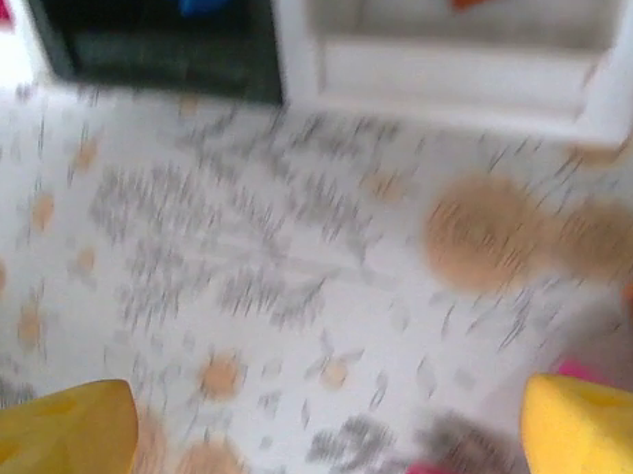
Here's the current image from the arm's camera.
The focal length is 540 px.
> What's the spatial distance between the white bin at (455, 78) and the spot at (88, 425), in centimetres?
15.1 centimetres
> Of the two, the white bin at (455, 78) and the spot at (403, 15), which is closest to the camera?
The white bin at (455, 78)
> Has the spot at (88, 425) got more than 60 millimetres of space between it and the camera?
Yes
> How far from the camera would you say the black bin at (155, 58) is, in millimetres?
219 millimetres
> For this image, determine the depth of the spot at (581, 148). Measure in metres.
0.200 metres
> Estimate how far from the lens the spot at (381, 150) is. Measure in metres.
0.224 metres
